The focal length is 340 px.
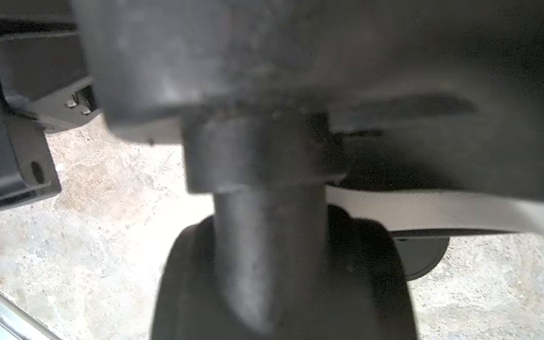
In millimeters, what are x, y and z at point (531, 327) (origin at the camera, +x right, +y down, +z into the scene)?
(167, 94, 222)

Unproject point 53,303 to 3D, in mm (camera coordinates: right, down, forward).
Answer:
(-197, 112, 319)

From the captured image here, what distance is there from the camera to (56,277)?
31.6 cm

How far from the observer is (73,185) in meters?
0.305

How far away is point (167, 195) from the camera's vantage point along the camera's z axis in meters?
0.282

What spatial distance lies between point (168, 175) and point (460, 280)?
22.6cm

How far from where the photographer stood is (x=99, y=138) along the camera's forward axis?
0.295 m

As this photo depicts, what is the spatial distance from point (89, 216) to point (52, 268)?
0.200ft

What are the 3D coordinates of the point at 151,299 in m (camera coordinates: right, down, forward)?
(-0.100, 0.100, 0.293)

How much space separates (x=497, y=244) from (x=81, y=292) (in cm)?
33.1

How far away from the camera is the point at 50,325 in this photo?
321 mm

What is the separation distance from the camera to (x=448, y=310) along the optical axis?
0.234 meters

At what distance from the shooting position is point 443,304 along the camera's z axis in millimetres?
235

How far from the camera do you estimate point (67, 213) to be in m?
0.308

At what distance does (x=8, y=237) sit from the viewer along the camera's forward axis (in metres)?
0.327

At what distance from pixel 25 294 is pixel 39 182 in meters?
0.272
